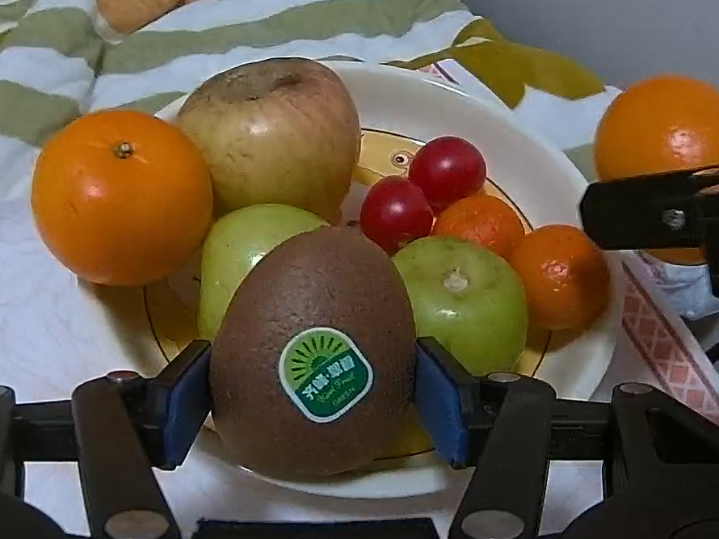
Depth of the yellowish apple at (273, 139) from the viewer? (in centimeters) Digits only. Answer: 20.1
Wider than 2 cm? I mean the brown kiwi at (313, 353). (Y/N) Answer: Y
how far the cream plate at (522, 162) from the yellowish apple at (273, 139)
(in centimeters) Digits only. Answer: 12.1
